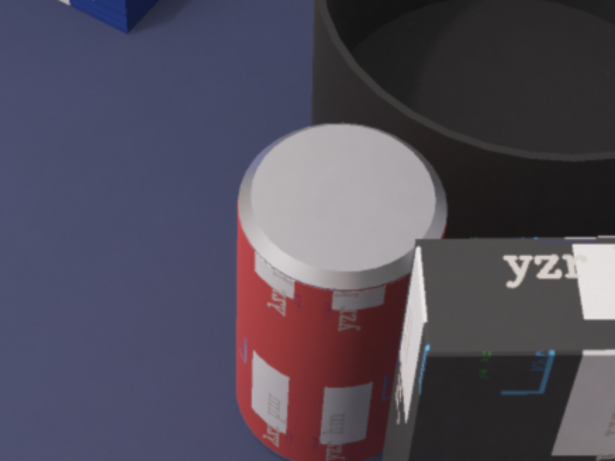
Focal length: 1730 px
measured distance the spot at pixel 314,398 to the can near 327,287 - 7 cm
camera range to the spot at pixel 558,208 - 62 cm
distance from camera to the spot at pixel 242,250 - 55 cm
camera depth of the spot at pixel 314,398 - 58 cm
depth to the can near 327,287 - 53 cm
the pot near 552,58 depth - 74 cm
